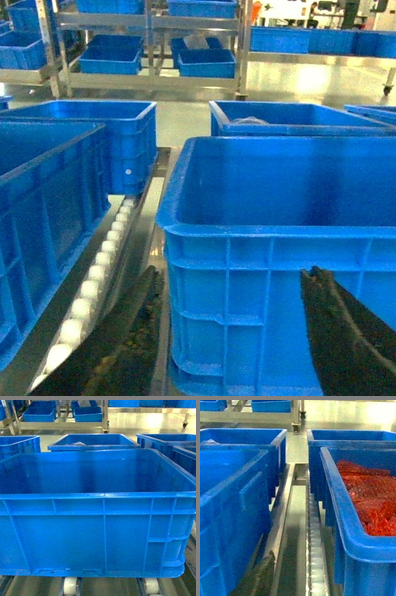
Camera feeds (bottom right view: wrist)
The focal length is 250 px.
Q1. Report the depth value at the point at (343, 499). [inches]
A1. Depth: 10.8 inches.

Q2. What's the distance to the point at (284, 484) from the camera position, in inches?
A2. It's roughly 33.2 inches from the lens.

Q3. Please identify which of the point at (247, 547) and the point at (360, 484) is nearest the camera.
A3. The point at (247, 547), it seems.

